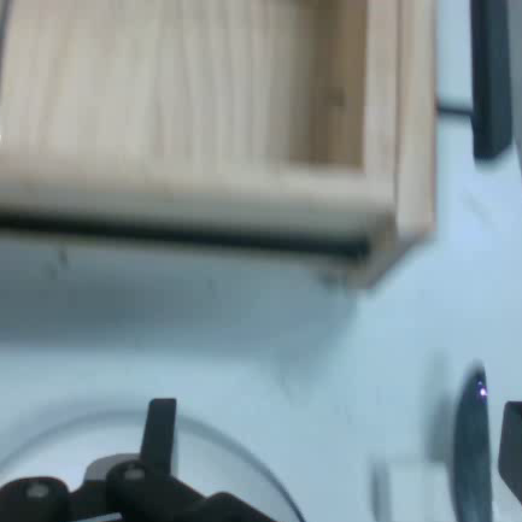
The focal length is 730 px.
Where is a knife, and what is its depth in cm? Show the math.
Position in the image: (471, 473)
Edge pixels: (452, 454), (489, 453)
Span in pixels = √((489 - 452)² + (454 - 453)²) = 37 px
Physical span ≈ 1.7 cm
Depth = focal length · physical span / span in pixels = 730 · 1.7 / 37 = 33.5 cm
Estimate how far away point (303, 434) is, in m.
0.377
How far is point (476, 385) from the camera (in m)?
0.382
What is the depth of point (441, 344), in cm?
39.6
